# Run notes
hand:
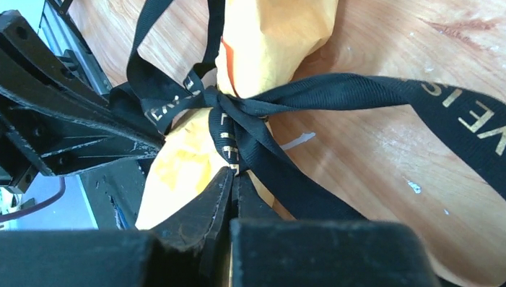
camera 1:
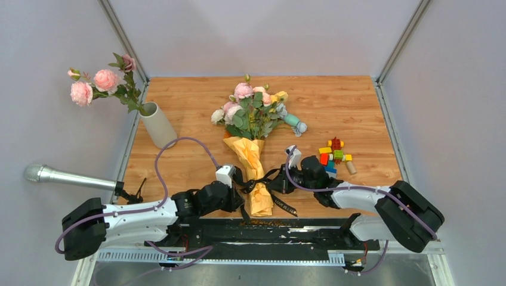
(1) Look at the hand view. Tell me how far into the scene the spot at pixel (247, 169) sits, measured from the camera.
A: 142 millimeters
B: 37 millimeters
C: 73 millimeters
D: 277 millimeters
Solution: A
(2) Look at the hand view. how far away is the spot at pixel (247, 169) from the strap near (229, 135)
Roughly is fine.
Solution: 19 millimeters
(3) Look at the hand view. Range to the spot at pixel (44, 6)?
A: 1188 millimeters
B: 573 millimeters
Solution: B
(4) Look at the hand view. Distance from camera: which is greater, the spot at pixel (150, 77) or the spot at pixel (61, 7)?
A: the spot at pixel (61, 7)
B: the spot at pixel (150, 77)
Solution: A
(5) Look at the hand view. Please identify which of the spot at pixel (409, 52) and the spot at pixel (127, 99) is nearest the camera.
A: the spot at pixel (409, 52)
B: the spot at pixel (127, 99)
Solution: A
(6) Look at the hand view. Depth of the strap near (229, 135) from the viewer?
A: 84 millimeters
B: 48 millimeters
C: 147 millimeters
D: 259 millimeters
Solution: C
